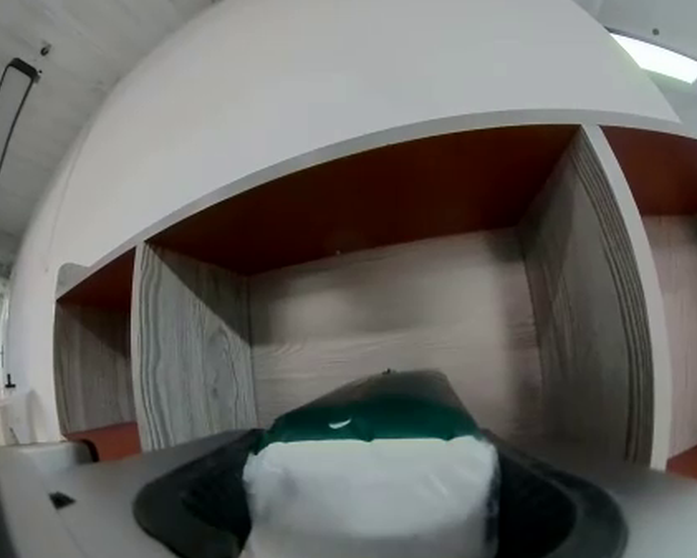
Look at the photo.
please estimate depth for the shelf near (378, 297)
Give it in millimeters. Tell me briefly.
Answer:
The shelf near (378, 297) lies at roughly 237 millimeters from the camera.
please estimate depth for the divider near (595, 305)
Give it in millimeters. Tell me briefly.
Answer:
The divider near (595, 305) lies at roughly 104 millimeters from the camera.
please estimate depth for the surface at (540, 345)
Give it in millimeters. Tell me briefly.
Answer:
The surface at (540, 345) lies at roughly 177 millimeters from the camera.
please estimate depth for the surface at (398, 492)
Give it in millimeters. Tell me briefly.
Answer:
The surface at (398, 492) lies at roughly 53 millimeters from the camera.
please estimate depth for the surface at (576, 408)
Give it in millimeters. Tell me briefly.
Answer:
The surface at (576, 408) lies at roughly 117 millimeters from the camera.
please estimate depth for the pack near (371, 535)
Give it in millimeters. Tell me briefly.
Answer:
The pack near (371, 535) lies at roughly 50 millimeters from the camera.
